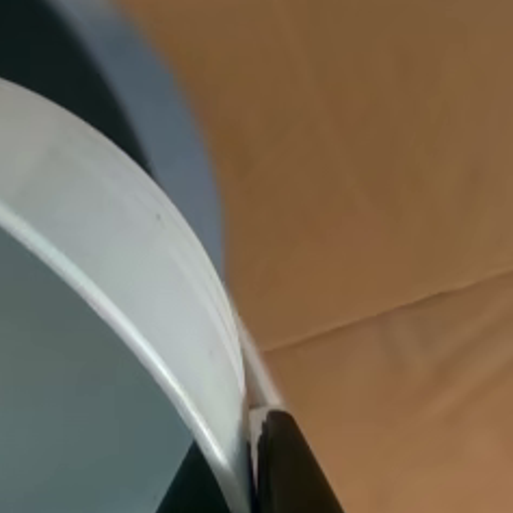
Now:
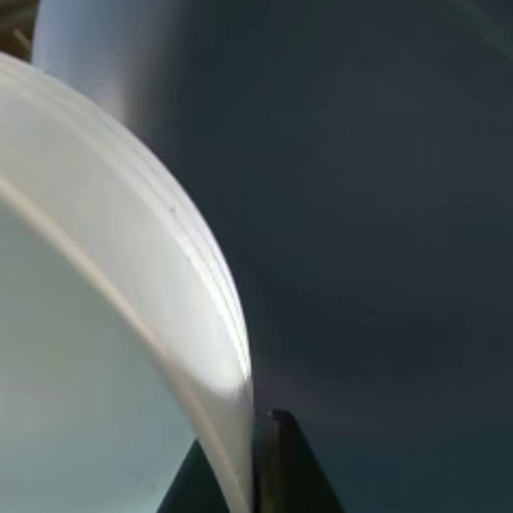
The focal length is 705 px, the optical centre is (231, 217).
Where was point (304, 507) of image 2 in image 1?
on the gripper
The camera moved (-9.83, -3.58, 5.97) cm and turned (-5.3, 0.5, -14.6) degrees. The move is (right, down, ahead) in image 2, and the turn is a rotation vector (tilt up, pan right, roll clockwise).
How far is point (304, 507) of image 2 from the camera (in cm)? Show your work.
In image 1: it moves with the camera, so can't triangulate
Estimated depth ≈ 6.7 cm
